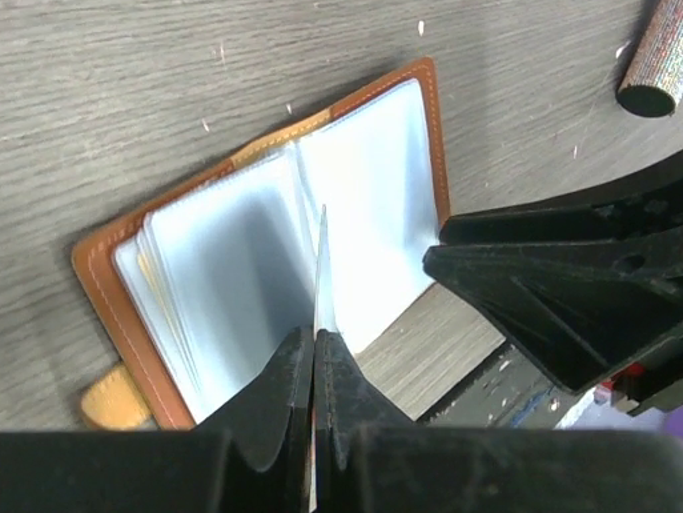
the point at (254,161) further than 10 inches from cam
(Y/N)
N
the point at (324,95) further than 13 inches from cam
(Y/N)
N
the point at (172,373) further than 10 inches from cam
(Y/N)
N
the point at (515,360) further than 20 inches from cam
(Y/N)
N
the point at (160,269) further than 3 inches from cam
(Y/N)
Y
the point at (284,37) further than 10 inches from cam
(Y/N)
N
